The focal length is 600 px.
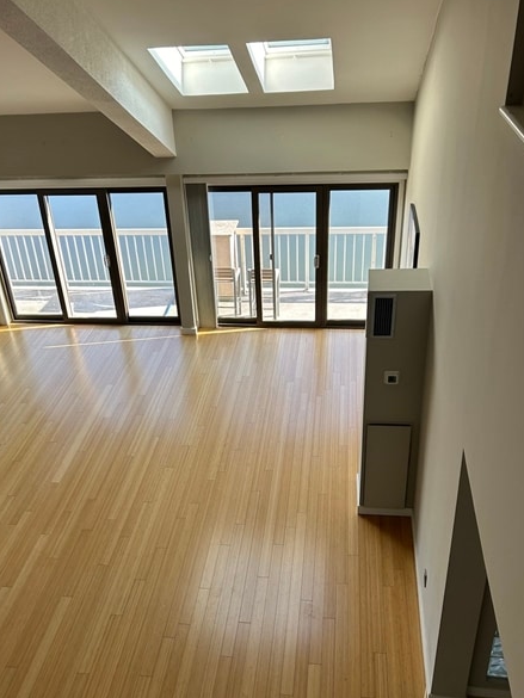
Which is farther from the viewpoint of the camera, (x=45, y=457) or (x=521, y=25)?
(x=45, y=457)

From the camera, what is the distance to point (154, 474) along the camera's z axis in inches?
211

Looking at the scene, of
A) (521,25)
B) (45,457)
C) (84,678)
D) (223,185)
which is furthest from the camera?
(223,185)

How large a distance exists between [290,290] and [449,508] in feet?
17.7

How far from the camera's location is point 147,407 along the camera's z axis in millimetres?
6384

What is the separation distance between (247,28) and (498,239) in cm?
305

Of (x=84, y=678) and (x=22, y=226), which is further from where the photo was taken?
(x=22, y=226)

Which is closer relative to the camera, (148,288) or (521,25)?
(521,25)

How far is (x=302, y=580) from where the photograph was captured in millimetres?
4277

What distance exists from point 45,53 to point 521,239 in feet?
10.7

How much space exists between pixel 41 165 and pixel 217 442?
13.4ft

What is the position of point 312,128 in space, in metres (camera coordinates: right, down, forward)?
(0.54, -2.41, 6.71)

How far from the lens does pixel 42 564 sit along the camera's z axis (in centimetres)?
443

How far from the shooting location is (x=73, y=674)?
12.0 ft

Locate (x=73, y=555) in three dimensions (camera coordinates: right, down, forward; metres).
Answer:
(-1.46, 1.60, 4.51)

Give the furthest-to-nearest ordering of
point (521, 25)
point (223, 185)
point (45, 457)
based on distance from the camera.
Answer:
point (223, 185) > point (45, 457) > point (521, 25)

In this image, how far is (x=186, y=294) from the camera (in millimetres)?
7845

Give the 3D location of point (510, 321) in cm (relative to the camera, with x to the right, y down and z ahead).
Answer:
(79, -9, 197)

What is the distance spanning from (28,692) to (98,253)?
5797mm

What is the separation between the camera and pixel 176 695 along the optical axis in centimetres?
354

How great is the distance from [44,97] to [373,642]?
5.88 metres

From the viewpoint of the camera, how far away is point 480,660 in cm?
334

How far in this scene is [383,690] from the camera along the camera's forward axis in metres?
3.56
